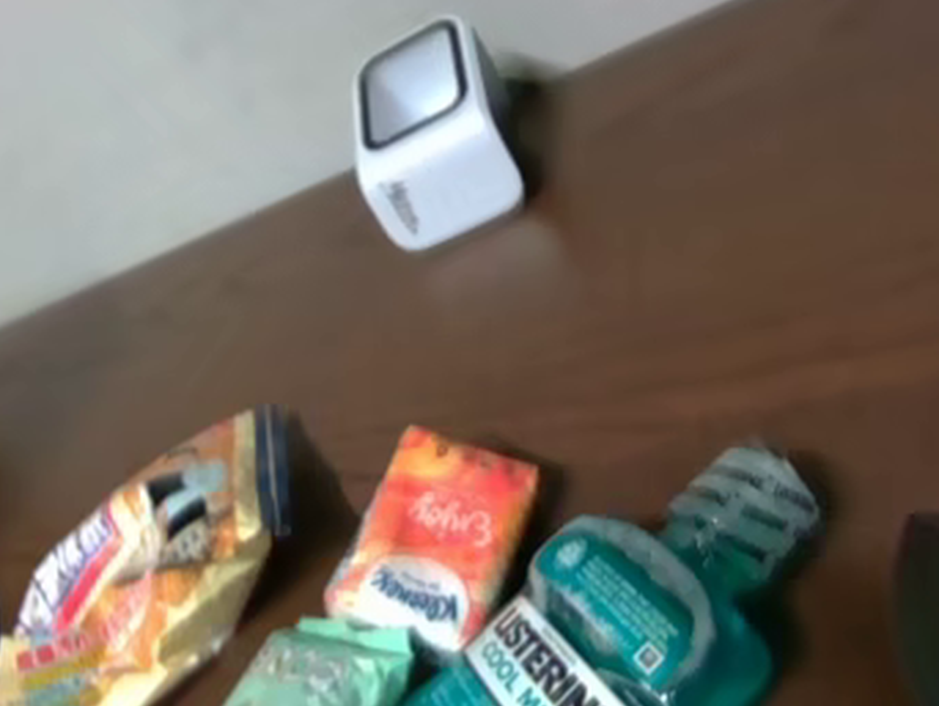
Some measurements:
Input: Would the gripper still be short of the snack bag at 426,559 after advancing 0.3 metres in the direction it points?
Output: no
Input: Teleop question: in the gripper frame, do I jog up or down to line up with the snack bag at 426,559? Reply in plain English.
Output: For pointing at the snack bag at 426,559, the required vertical shift in the gripper's frame is down.
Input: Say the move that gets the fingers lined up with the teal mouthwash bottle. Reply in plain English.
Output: Move 0.047 metres to the right and 0.112 metres down.
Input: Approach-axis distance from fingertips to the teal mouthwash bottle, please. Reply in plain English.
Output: 0.090 metres forward.
